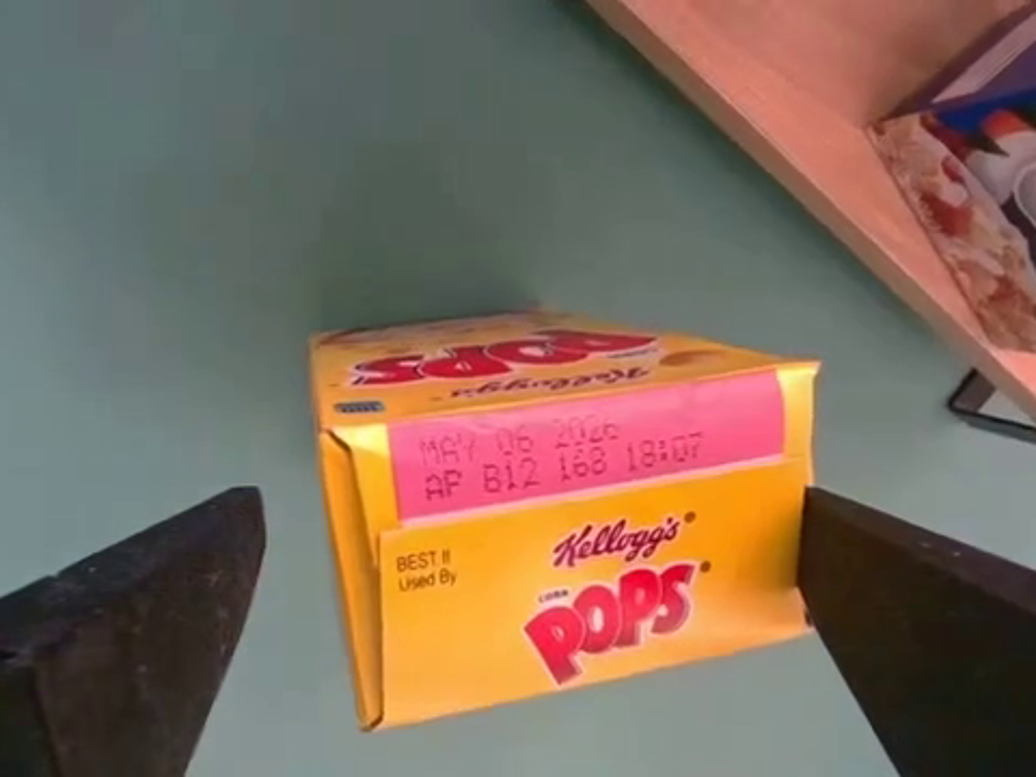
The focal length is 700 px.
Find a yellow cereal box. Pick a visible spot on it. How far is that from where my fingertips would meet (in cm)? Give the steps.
Where the fingertips would meet: pixel (528, 517), depth ≈ 11.0 cm
Yellow cereal box: pixel (566, 454), depth ≈ 9.1 cm
Forward = object depth - fingertip depth = 9.1 - 11.0 = -1.9 cm
Right of the fingertips ≈ 0.3 cm
Down from the fingertips ≈ -1.1 cm
Total distance = sqrt(forward^2 + right^2 + down^2) = sqrt((-1.9)^2 + 0.3^2 + (-1.1)^2) = 2.2 cm
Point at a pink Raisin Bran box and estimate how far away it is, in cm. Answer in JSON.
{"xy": [1011, 143], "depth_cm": 13.6}
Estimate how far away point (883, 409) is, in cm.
23.5
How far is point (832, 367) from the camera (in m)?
0.230
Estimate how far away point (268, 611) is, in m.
0.222
